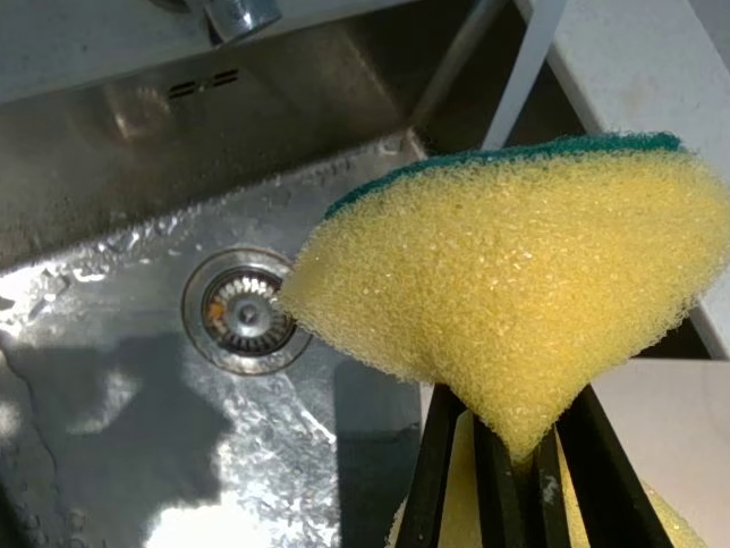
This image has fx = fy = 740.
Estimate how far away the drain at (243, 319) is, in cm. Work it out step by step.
Real span ≈ 10.9 cm
Endpoints: (224, 252), (259, 374)
Apparent span = sqrt((259 - 224)^2 + (374 - 252)^2) = 127 px
Depth = focal length * real span / apparent span = 740 * 10.9 / 127 = 63.5 cm
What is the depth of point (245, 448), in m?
0.596
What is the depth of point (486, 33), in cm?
54.4
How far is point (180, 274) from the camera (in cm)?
61.2
